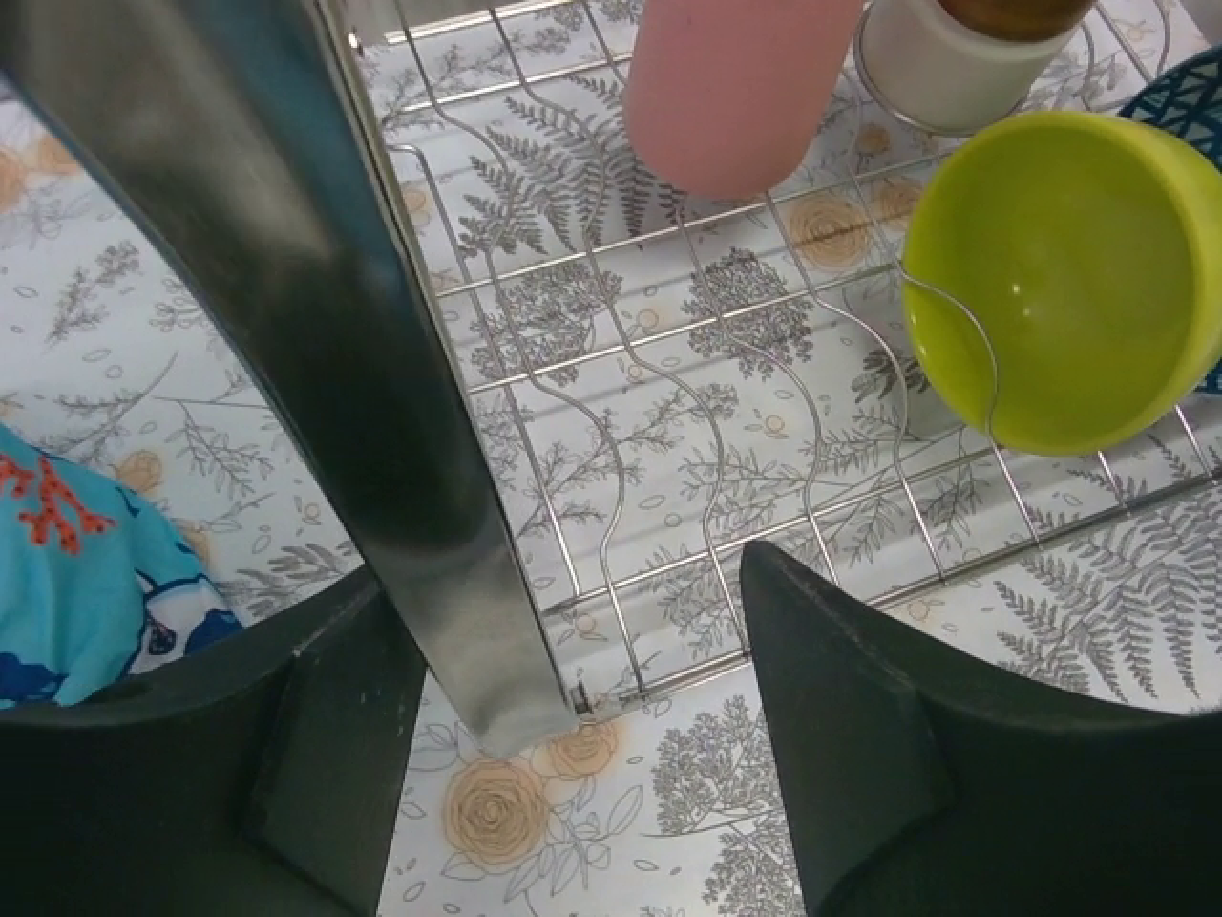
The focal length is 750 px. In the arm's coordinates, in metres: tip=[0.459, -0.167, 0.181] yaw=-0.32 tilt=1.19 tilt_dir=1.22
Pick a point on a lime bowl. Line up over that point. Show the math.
Lime bowl: pixel (1072, 224)
Where the gripper would land: (564, 630)
Error right in the picture ≈ 0.172 m
Error up in the picture ≈ 0.130 m
Picture right, in the arm's axes = (cos(yaw), sin(yaw)) = (cos(-0.32), sin(-0.32)) = (0.949, -0.315)
Picture up, in the arm's axes = (-sin(yaw), cos(yaw)) = (0.315, 0.949)
Move = error right × picture right + error up × picture up = 0.172 × (0.949, -0.315) + 0.130 × (0.315, 0.949) = (0.204, 0.069) m
Goal = tip + move = (0.459, -0.167) + (0.204, 0.069) = (0.663, -0.098) m
Distance to move = √(0.204² + 0.069²) = 0.215 m
Lined up before moving (within 0.02 m)? 0.215 ≥ 0.02, so no
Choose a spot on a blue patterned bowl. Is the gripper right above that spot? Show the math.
Blue patterned bowl: pixel (1180, 104)
Where the gripper would land: (564, 630)
Error right in the picture ≈ 0.217 m
Error up in the picture ≈ 0.178 m
Picture right, in the arm's axes = (cos(yaw), sin(yaw)) = (cos(-0.32), sin(-0.32)) = (0.949, -0.315)
Picture up, in the arm's axes = (-sin(yaw), cos(yaw)) = (0.315, 0.949)
Move = error right × picture right + error up × picture up = 0.217 × (0.949, -0.315) + 0.178 × (0.315, 0.949) = (0.262, 0.101) m
Goal = tip + move = (0.459, -0.167) + (0.262, 0.101) = (0.721, -0.066) m
Distance to move = √(0.262² + 0.101²) = 0.281 m
Lined up (within 0.02 m)? 0.281 ≥ 0.02, so no
